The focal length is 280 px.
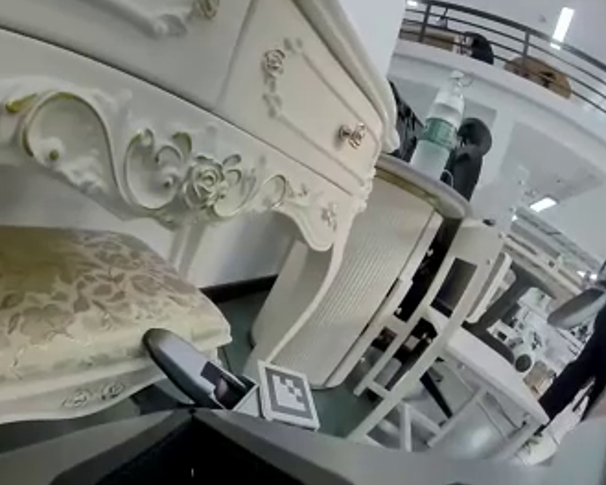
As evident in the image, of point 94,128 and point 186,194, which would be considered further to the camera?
point 186,194

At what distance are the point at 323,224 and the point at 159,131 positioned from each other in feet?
0.96

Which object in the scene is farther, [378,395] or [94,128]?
[378,395]

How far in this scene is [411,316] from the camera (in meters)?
1.02

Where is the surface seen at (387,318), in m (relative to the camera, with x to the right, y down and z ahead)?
(0.285, 0.238, 0.939)

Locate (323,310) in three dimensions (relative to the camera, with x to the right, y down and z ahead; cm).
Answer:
(6.6, 20.4, 86.0)

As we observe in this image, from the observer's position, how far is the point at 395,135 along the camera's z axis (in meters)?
0.54

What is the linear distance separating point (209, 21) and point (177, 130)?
0.245ft

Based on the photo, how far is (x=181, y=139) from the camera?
0.16 metres

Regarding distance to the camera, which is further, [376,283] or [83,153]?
[376,283]

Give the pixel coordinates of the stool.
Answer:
[35, 308]

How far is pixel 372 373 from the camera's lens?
103.6 cm

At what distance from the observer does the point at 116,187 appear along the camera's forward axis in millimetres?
131

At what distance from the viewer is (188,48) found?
0.476ft

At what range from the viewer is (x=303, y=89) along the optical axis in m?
0.26

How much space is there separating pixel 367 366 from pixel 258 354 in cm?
70.5

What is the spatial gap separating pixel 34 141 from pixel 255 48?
0.560 feet

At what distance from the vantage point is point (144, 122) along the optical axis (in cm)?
13.5
